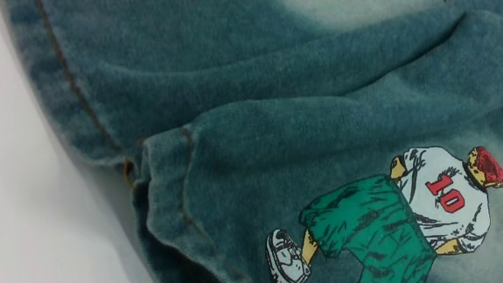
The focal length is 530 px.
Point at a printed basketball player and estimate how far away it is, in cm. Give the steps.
Position in the image: (421, 213)
Edges: (355, 181), (427, 275)
Span in the image = sqrt((427 - 355)^2 + (275 - 181)^2) = 118 px
Real span: about 5.3 cm
Distance from the camera = focal length * real span / span in the image = 530 * 5.3 / 118 = 23.8 cm
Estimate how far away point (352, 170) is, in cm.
24.5
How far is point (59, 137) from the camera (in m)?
0.195
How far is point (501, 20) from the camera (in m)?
0.311
